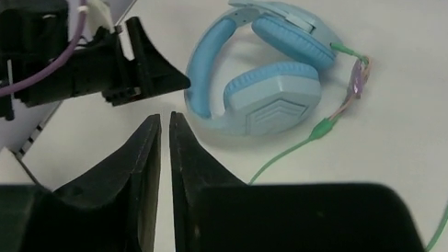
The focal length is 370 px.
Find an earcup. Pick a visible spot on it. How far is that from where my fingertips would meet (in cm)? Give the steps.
Where the fingertips would meet: at (165, 121), depth: about 14.9 cm
Earcup: at (288, 39), depth: about 41.0 cm
Ahead = object depth - fingertip depth = 41.0 - 14.9 = 26.1 cm
Right of the fingertips: about 12.9 cm
Down from the fingertips: about -5.9 cm
Distance = sqrt(ahead^2 + right^2 + down^2) = sqrt(26.1^2 + 12.9^2 + (-5.9)^2) = 29.7 cm
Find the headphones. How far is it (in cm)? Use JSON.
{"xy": [267, 99], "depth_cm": 37.9}
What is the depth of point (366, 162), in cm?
37.7
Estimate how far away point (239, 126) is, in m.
0.41
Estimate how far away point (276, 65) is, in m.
0.38
